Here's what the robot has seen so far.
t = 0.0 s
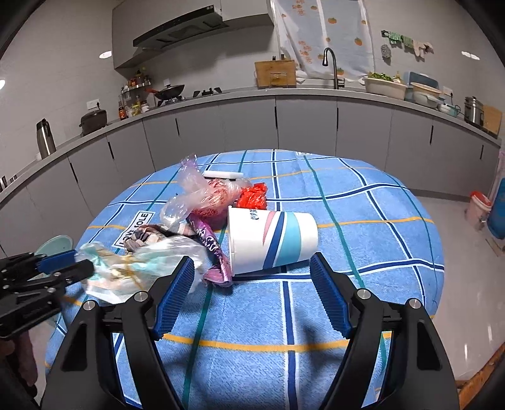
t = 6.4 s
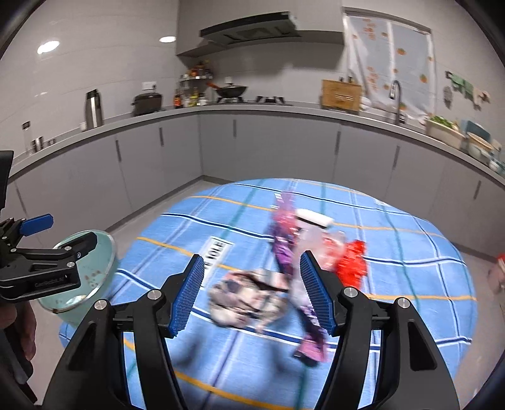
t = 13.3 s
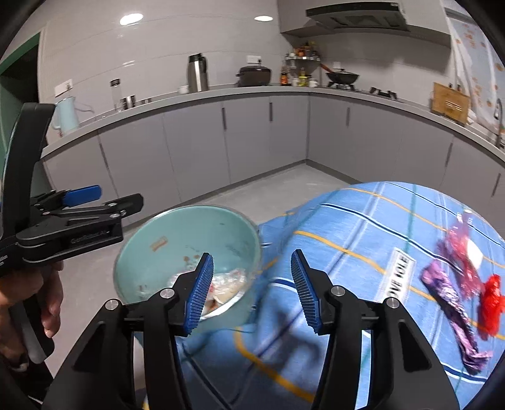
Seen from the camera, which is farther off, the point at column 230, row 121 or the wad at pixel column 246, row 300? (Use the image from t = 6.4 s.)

the point at column 230, row 121

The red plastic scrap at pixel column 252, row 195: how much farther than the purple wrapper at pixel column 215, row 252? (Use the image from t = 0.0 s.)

6.3 centimetres

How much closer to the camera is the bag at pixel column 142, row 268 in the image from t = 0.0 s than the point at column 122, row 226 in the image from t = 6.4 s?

115.0 centimetres

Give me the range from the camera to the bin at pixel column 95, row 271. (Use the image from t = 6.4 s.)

36.1 centimetres

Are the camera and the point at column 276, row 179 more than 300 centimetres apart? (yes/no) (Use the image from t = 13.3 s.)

no

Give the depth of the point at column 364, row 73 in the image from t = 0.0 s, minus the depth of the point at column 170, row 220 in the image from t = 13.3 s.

97.3 centimetres

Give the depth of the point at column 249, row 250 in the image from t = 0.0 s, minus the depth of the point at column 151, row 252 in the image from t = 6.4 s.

-10.0 centimetres

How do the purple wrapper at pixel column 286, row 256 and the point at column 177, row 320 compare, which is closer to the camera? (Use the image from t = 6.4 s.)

the point at column 177, row 320

